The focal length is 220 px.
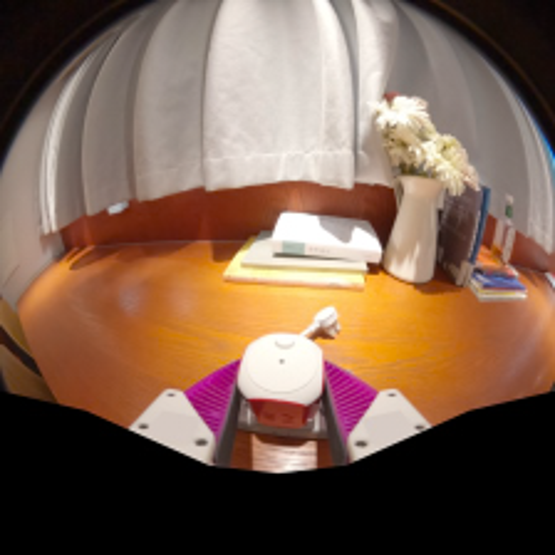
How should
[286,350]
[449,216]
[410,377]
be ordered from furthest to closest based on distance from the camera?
[449,216], [410,377], [286,350]

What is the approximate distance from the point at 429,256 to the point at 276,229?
0.332m

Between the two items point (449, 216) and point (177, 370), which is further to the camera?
point (449, 216)

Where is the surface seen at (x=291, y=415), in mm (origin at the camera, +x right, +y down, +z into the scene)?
(9, 96, 128)

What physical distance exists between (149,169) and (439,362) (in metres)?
0.674

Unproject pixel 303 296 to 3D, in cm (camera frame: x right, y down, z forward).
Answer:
(4.5, 3.4, 38.0)

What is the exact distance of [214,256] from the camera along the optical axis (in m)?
0.535

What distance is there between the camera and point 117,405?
18.3 cm

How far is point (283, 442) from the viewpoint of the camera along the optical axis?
169 millimetres

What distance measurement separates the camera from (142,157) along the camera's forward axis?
1.255 ft

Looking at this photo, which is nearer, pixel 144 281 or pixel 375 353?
pixel 375 353

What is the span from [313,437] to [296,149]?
0.529 meters

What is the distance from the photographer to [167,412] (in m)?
0.076

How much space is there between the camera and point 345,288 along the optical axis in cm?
38.6

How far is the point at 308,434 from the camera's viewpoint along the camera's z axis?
163mm

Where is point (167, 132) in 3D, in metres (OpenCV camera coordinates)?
(-0.266, -0.347, 0.380)

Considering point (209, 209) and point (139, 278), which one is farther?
point (209, 209)

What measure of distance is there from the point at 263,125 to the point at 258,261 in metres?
0.291

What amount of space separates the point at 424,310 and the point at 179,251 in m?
0.622

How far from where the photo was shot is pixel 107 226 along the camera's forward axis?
27.38 inches

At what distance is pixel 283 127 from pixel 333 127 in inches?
6.02

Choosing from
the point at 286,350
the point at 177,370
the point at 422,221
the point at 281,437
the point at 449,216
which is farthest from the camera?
the point at 449,216

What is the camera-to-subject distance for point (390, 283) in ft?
1.290
